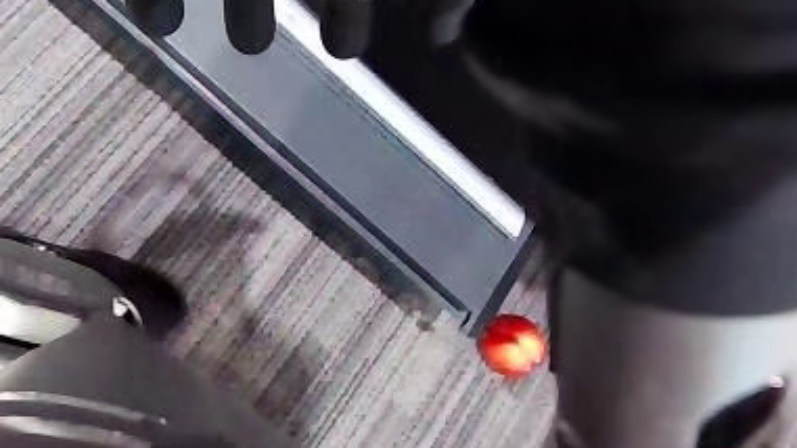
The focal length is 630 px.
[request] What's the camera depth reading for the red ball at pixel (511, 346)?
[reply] 23.2 inches
